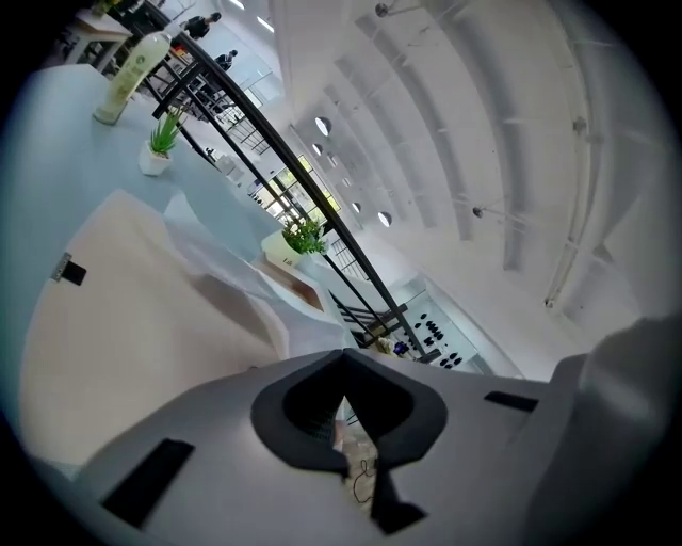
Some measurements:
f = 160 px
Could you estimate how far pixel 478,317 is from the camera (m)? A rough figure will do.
approx. 2.54 m

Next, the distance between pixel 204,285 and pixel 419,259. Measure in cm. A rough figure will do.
approx. 478 cm

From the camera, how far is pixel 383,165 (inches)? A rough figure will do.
approx. 174 in

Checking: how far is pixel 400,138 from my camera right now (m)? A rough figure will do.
approx. 3.21 m

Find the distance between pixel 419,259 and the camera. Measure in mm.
approx. 4316 mm

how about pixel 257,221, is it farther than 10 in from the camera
yes

